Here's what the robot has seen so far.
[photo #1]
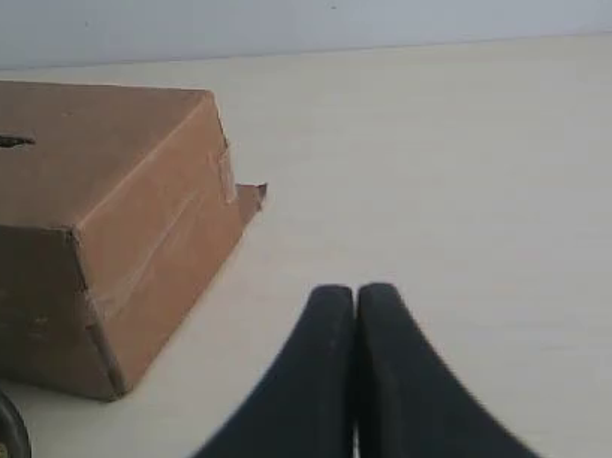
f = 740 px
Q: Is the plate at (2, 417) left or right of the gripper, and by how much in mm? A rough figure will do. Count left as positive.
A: +155
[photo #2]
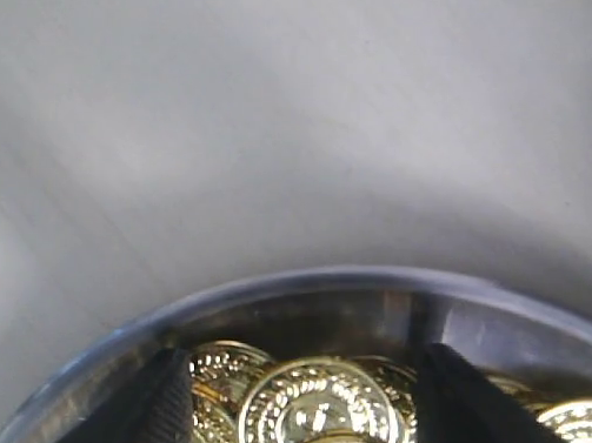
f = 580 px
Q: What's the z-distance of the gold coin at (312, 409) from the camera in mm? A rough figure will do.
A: 122
